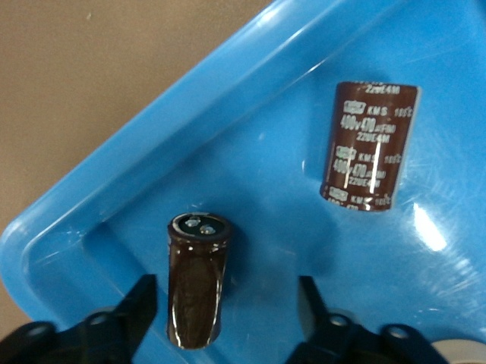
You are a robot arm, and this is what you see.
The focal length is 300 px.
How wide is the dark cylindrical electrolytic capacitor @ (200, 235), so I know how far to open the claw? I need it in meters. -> 0.024 m
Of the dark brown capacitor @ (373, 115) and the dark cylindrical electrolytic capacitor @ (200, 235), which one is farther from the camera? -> the dark cylindrical electrolytic capacitor
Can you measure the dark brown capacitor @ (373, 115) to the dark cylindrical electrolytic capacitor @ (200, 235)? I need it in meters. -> 0.083 m
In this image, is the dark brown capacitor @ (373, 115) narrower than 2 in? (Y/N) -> Y
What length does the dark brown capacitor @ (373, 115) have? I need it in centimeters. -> 4.5 cm
